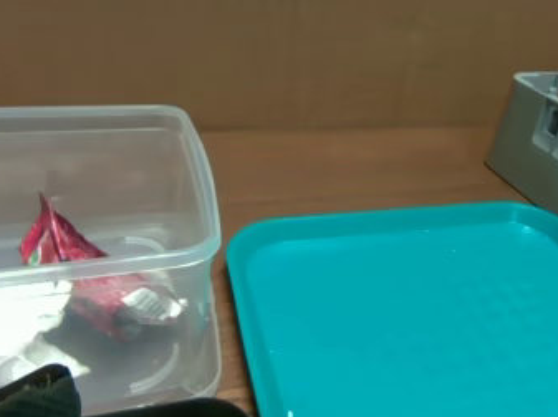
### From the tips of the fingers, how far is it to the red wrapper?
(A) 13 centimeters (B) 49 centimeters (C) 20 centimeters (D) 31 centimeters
(D) 31 centimeters

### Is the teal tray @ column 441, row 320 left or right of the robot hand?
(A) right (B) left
(A) right

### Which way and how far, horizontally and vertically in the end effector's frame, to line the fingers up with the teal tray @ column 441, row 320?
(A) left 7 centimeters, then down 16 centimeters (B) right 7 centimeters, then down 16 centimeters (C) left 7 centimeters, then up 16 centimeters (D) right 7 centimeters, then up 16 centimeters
(B) right 7 centimeters, then down 16 centimeters

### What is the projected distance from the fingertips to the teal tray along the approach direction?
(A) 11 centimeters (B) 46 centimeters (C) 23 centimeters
(C) 23 centimeters

